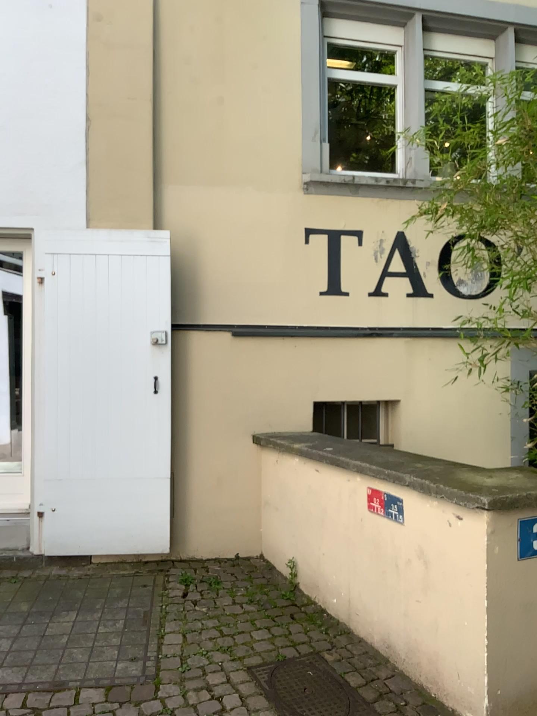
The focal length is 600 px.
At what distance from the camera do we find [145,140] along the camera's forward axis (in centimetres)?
398

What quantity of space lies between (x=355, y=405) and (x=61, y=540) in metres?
2.15

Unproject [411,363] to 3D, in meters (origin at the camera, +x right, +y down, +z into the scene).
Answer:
(1.04, 0.06, 4.38)

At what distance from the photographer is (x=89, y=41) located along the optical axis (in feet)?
12.8

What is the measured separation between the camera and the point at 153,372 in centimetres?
380

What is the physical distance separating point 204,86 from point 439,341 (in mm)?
2479

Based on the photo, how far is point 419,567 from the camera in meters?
2.57

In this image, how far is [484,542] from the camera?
7.32ft

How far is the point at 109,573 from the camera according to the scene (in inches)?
146

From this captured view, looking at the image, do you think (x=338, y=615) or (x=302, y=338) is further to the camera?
(x=302, y=338)

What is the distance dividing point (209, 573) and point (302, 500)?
31.3 inches

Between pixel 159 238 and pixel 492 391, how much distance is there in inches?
105

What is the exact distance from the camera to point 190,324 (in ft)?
13.3

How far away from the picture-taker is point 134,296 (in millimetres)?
3809

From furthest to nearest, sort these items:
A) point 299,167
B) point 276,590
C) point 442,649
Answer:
1. point 299,167
2. point 276,590
3. point 442,649

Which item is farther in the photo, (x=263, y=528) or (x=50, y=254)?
(x=263, y=528)

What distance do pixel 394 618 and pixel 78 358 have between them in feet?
7.80

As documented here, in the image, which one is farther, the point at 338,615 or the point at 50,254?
the point at 50,254

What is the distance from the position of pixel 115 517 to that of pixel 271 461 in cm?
106

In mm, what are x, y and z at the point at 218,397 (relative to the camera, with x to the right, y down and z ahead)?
(-349, 280, 4051)

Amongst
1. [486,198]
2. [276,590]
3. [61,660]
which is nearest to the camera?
[61,660]

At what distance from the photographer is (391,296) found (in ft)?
14.6

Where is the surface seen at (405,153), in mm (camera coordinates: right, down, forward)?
(1046, -1554, 4590)
